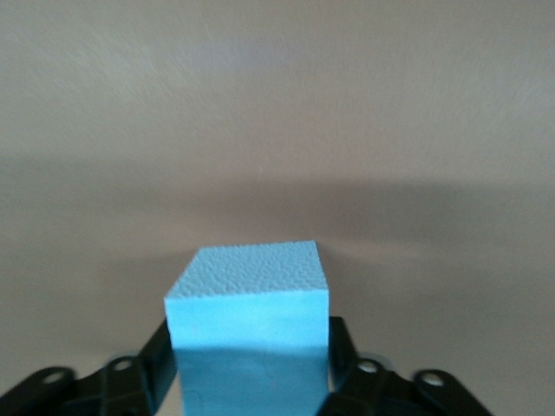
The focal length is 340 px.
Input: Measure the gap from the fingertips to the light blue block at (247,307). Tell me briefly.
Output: About 5.0 cm straight-line.
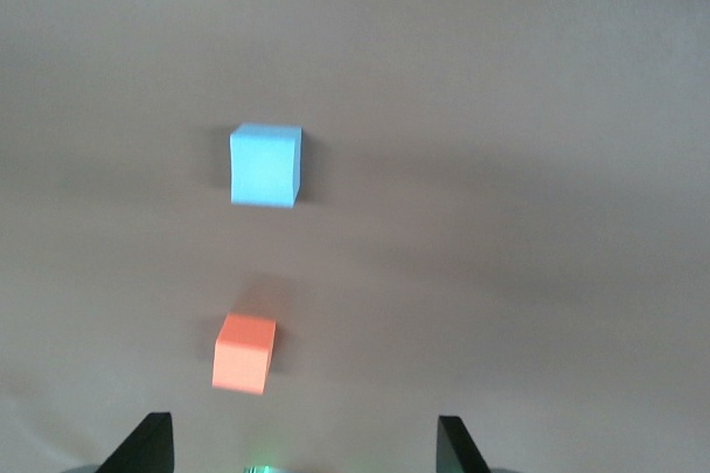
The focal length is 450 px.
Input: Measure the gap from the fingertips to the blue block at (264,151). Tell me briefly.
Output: About 29.5 cm straight-line.
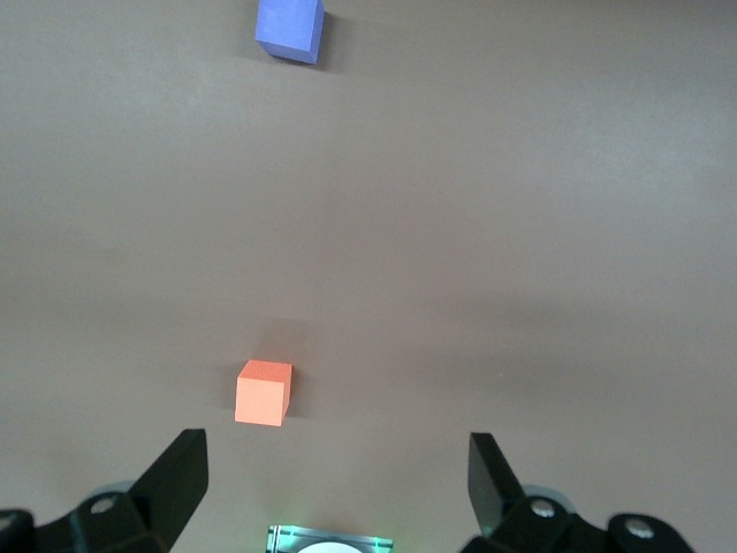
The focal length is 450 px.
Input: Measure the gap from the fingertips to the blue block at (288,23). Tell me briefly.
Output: About 44.8 cm straight-line.
